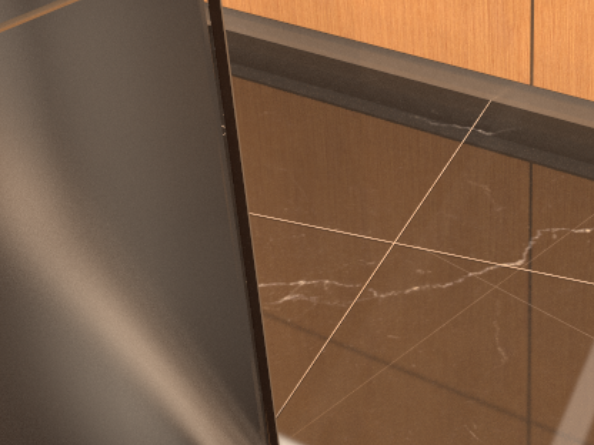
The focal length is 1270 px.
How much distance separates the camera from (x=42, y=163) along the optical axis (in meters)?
1.49

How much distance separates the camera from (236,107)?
162cm

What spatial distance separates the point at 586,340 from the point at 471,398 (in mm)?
226

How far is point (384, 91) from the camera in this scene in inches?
57.0

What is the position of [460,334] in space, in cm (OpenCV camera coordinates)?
(20, 14, 158)

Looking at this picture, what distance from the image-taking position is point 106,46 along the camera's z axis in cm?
149

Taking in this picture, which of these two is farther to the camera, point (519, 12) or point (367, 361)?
point (367, 361)

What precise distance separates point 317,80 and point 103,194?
0.30 meters

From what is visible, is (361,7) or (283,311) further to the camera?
(283,311)

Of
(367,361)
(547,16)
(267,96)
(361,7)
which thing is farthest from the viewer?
(367,361)

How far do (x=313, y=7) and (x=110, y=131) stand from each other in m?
0.30

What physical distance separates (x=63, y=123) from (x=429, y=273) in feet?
1.56

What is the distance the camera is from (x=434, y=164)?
4.79 feet

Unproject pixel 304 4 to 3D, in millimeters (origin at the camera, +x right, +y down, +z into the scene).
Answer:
(9, -252, 1454)

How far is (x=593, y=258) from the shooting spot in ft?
4.55

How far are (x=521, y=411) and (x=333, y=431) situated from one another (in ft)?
1.18

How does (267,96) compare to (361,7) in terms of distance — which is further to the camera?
(267,96)

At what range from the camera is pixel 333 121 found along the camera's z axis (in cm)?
153

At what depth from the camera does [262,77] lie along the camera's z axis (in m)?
1.56

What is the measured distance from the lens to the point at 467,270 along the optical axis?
1.52 metres

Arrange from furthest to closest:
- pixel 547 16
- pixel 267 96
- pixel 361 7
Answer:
pixel 267 96 → pixel 361 7 → pixel 547 16

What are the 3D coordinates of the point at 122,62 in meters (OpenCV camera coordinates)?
(-0.21, -0.19, 1.51)

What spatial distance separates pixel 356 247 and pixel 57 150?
0.39 metres
